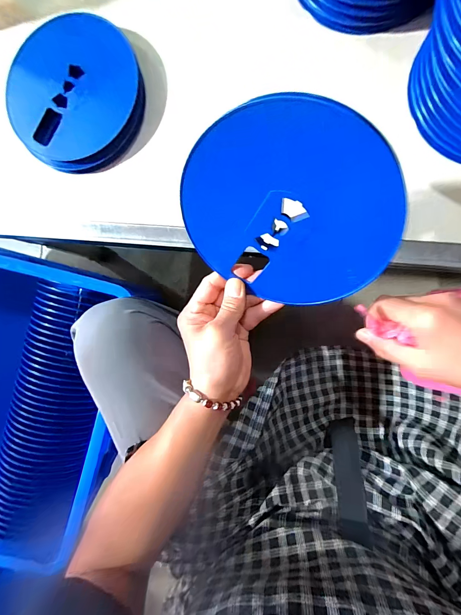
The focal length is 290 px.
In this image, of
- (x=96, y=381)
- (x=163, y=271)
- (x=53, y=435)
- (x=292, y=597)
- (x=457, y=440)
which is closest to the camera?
(x=292, y=597)

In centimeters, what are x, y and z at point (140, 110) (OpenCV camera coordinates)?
(-11.1, -24.3, 35.6)

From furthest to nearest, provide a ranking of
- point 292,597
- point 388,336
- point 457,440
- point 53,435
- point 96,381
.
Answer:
point 53,435
point 457,440
point 96,381
point 388,336
point 292,597

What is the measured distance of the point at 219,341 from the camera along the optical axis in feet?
0.898

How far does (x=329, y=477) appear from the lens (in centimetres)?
35.4

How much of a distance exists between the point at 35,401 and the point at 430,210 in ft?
2.174

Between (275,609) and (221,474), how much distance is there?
13.9cm

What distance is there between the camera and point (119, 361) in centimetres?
31.9

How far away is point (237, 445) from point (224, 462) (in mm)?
28

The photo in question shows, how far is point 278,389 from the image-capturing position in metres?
0.432

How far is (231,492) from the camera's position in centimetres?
37.5

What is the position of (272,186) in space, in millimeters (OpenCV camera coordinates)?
(31, -89, 212)

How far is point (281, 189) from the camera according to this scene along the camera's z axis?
212mm

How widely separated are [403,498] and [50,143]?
588mm

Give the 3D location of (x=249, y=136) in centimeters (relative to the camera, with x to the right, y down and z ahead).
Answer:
(1.3, -11.4, 19.3)

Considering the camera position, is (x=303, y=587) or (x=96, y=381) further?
(x=96, y=381)

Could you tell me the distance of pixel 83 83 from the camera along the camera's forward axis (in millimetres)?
348

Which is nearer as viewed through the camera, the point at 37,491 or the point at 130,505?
the point at 130,505

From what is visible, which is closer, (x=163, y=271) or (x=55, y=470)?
(x=55, y=470)

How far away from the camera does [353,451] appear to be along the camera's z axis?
14.17 inches

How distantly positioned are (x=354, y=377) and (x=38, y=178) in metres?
0.785

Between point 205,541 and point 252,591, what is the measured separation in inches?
5.58

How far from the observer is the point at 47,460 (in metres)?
0.584
